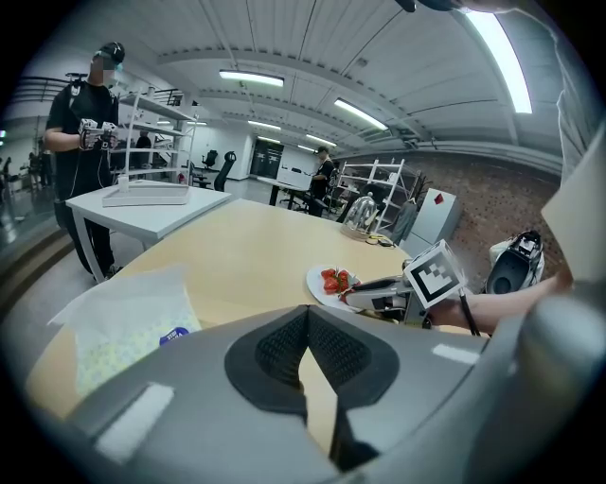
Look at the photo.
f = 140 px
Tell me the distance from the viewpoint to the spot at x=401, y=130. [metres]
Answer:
I'd say 2.56 meters.
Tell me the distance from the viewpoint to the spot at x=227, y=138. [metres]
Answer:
I'd say 4.54 meters.
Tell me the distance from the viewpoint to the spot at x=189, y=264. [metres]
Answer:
I'd say 0.24 meters.
